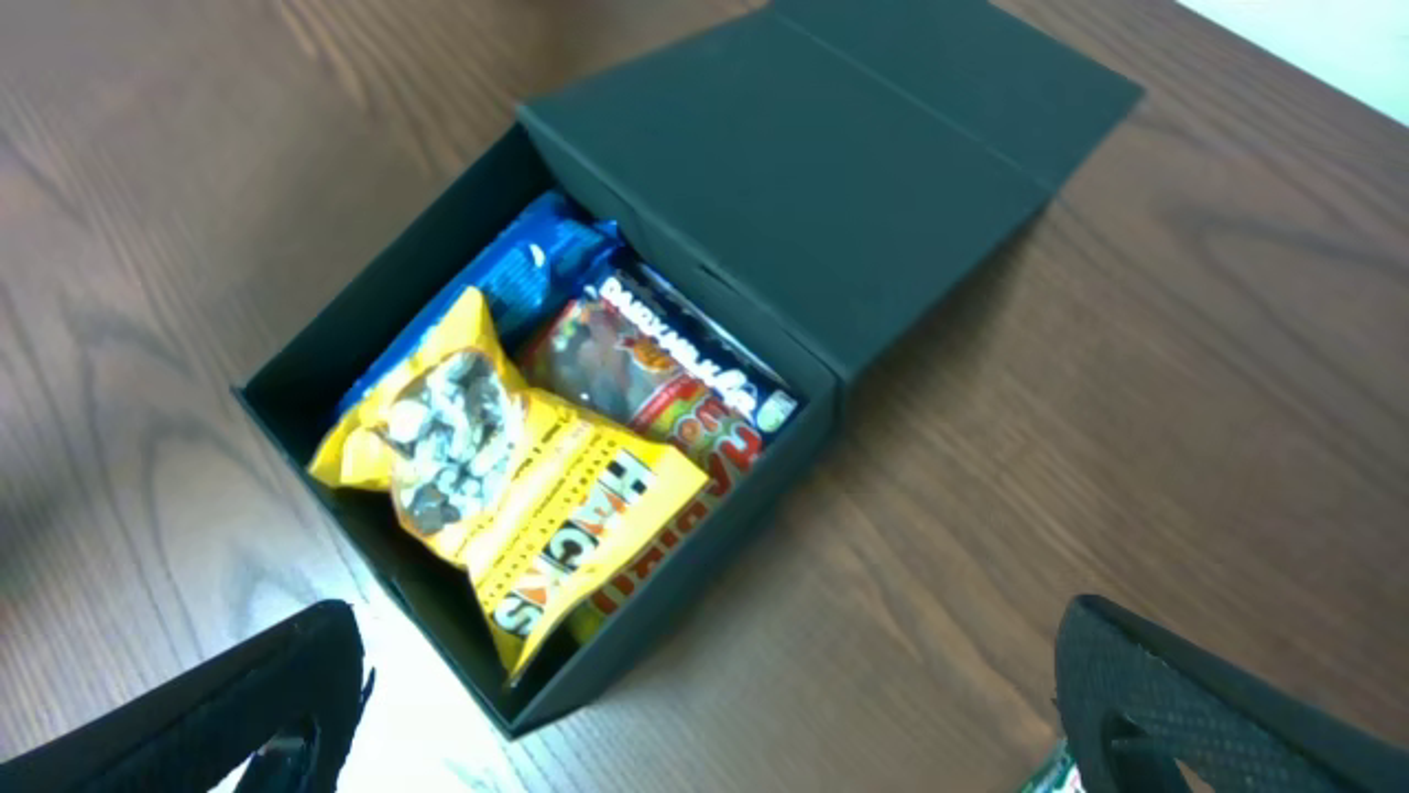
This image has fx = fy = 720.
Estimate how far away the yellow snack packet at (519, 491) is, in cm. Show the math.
Physical span: about 13.7 cm
Opposite edges: (393, 368), (608, 577)
Span in the image = sqrt((608 - 393)^2 + (577 - 368)^2) = 300 px
Distance from the camera = focal length * physical span / span in the image = 720 * 13.7 / 300 = 32.9 cm
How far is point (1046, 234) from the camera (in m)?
0.356
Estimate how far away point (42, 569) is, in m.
0.398
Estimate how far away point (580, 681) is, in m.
0.281
